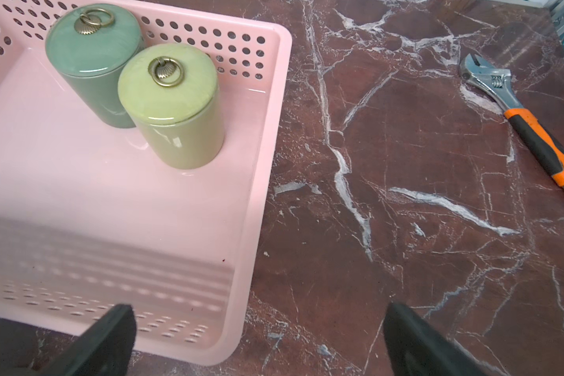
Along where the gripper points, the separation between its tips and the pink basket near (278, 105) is 15.1 centimeters.
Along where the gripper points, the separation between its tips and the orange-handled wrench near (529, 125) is 23.1 centimeters.
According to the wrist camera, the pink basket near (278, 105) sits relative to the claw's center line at 3.3 centimeters up.
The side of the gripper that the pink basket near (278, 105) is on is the right.
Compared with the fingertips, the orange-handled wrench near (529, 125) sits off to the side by 30.8 centimeters to the right.
